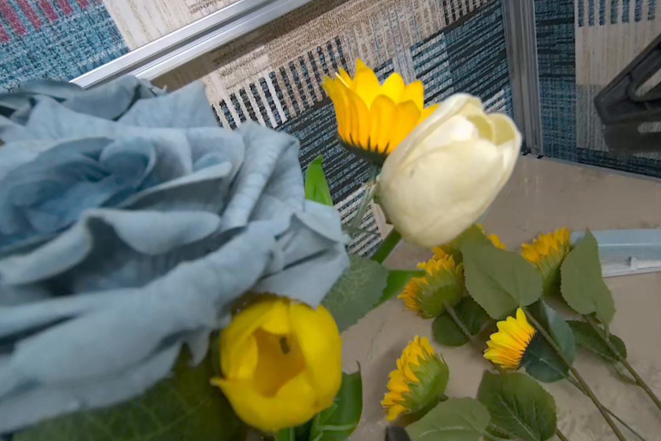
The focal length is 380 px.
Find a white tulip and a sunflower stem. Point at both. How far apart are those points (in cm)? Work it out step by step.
White tulip: at (445, 174), depth ≈ 11.5 cm
Sunflower stem: at (599, 327), depth ≈ 39.0 cm
Gap in the image plane ≈ 26.5 cm
Depth gap = 39.0 - 11.5 = 27.5 cm
Distance = sqrt(gap in the image plane^2 + depth gap^2) = sqrt(26.5^2 + 27.5^2) = 38.2 cm
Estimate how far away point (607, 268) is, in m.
0.442
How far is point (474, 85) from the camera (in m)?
0.653
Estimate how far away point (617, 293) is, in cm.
42.1
